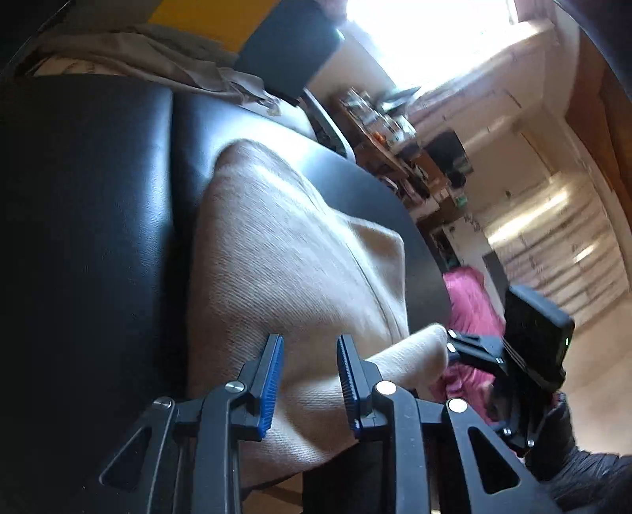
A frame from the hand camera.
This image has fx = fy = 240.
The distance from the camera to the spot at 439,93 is 1.26 m.
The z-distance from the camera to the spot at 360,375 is 0.09 m.
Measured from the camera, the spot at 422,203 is 2.04 m away.
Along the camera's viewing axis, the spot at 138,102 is 0.21 m out.
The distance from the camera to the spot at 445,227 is 2.68 m.
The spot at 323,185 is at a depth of 0.45 m.
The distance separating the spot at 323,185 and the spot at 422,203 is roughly 1.93 m.
